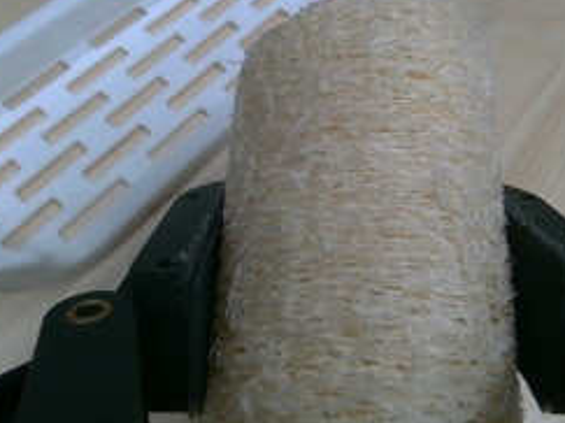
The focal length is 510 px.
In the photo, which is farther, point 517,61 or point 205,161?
point 517,61

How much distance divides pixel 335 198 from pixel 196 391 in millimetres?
32

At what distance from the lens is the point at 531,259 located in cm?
7.3

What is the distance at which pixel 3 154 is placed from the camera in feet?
0.480

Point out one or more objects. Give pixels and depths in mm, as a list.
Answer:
- white slotted soap tray [61, 119]: 152 mm
- tan loofah roll [370, 233]: 59 mm

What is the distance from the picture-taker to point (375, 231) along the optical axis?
0.059m

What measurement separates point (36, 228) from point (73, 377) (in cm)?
9.4

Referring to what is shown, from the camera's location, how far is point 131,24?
167mm

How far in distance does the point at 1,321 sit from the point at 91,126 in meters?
0.059

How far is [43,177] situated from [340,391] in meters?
0.120

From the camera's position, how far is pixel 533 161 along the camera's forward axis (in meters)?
0.153

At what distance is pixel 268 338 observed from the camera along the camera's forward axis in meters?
0.059

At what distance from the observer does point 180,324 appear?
0.218ft

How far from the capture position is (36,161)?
0.146 m

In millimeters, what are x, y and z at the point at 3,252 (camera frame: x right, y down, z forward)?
(-65, 9, 121)

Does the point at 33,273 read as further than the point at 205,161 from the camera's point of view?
No

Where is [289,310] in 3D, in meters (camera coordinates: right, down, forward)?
(0.001, 0.011, 0.058)

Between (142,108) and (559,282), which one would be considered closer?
(559,282)
